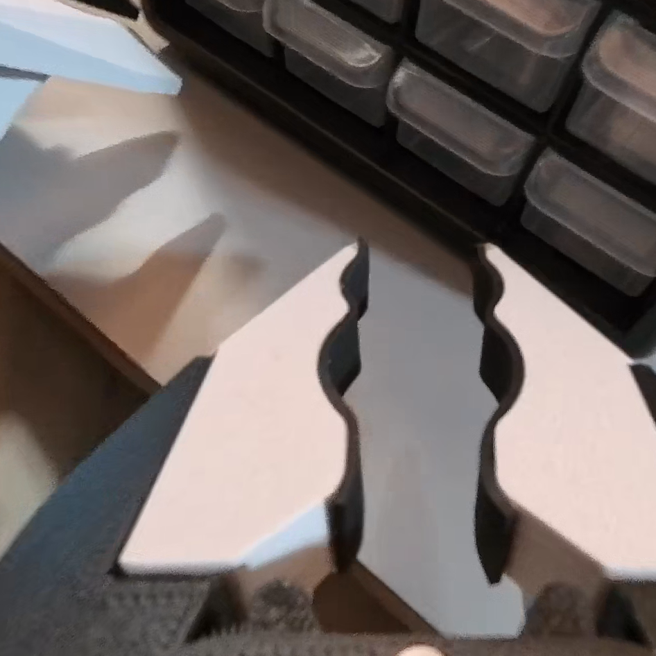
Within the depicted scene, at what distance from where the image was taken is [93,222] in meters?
0.224

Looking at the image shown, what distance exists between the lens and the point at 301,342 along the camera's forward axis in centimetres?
9.9

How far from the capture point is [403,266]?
0.718 feet

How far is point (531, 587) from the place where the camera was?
0.073 metres

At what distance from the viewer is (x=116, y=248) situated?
0.219 metres

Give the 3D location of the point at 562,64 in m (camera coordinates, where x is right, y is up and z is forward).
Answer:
(0.069, 0.077, 0.149)

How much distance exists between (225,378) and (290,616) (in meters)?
0.041

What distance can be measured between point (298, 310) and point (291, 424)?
29 millimetres

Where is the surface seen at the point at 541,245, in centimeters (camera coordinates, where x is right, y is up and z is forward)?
(8.1, 3.1, 19.6)

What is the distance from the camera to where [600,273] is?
18.8cm

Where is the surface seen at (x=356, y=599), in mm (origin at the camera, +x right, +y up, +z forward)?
(12, -86, 185)

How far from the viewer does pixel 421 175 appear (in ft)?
0.700

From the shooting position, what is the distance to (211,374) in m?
0.095

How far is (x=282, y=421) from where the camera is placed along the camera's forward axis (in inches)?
3.34
